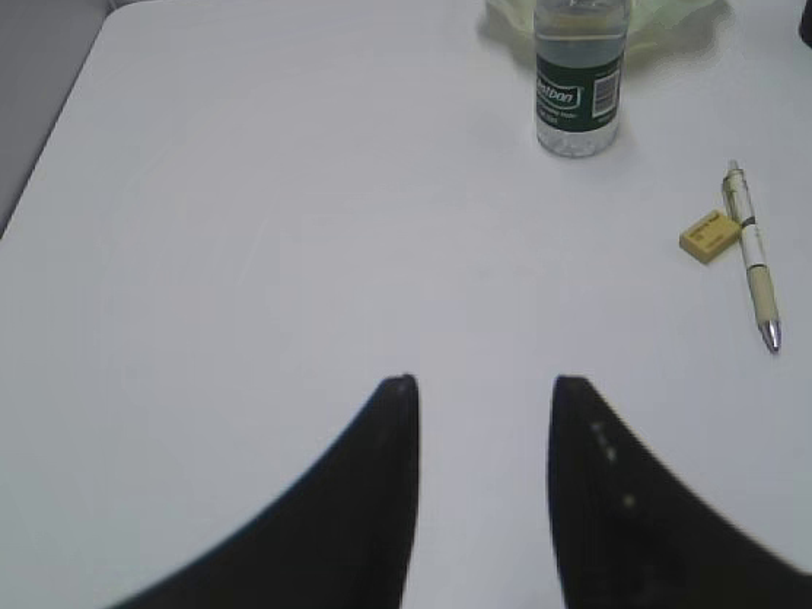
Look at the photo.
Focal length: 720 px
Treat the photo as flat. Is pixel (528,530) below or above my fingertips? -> Below.
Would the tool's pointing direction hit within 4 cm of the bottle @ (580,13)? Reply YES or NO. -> NO.
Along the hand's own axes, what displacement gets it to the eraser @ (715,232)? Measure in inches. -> 5.8 in right, 3.2 in down, 12.3 in forward.
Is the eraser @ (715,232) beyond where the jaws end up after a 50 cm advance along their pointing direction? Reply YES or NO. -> NO.
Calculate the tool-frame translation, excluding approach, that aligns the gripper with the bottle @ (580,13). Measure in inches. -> 2.5 in right, 1.7 in up.
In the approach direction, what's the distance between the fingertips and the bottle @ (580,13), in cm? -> 35.0 cm.
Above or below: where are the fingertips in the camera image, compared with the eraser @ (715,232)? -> Below.
